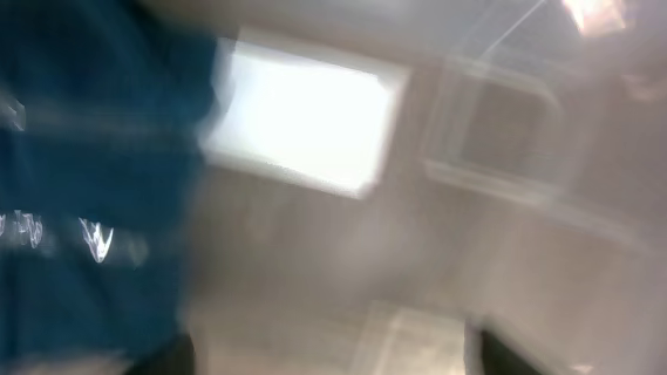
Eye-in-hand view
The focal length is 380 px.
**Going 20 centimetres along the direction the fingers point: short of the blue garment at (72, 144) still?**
No

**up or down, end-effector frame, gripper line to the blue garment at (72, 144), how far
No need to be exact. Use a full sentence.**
For the arm to point straight at the blue garment at (72, 144), its up/down shift in the gripper's own frame is 2 centimetres up.

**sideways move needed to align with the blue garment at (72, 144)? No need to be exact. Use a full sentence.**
Lining my fingers up with the blue garment at (72, 144) takes a sideways move of 13 centimetres to the left.

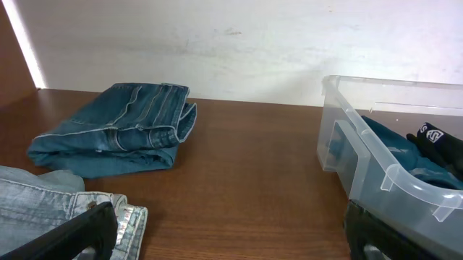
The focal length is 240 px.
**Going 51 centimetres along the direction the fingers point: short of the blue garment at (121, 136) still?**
No

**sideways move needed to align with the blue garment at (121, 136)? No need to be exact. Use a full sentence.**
Lining my fingers up with the blue garment at (121, 136) takes a sideways move of 16 centimetres to the left.

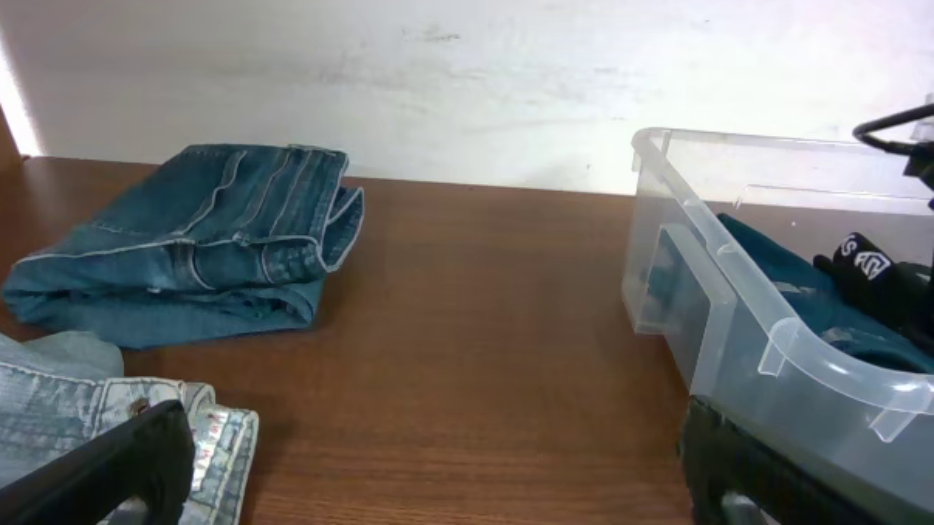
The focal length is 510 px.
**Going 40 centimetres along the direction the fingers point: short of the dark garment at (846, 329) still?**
No

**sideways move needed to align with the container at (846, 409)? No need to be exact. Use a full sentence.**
Lining my fingers up with the container at (846, 409) takes a sideways move of 14 centimetres to the right.

